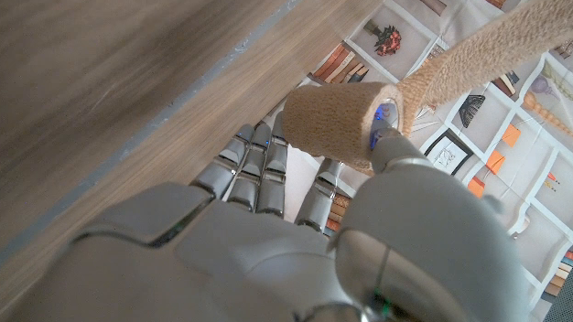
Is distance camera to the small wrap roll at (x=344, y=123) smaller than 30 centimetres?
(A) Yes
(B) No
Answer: A
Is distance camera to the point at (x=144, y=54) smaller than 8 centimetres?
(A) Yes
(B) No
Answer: B
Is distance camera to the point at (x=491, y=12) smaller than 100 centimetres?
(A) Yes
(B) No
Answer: A
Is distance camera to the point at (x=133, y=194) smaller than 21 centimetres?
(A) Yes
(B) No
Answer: B
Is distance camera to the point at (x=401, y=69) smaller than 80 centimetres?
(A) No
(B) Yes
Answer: B
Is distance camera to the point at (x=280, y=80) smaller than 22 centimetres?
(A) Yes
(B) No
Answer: B
